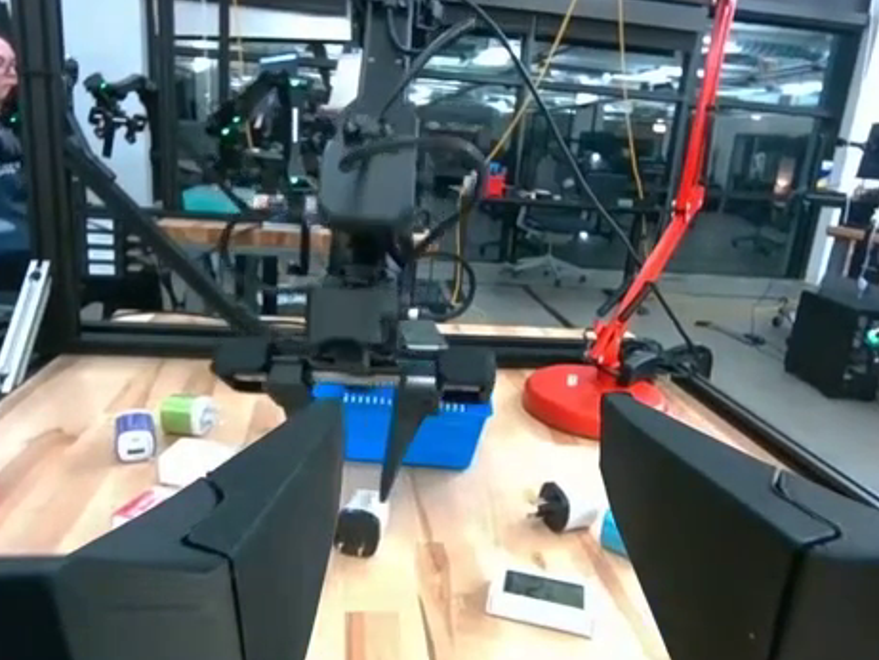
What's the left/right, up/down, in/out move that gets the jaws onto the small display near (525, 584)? right by 4.8 cm; down by 21.9 cm; forward by 19.3 cm
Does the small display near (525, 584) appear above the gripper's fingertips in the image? no
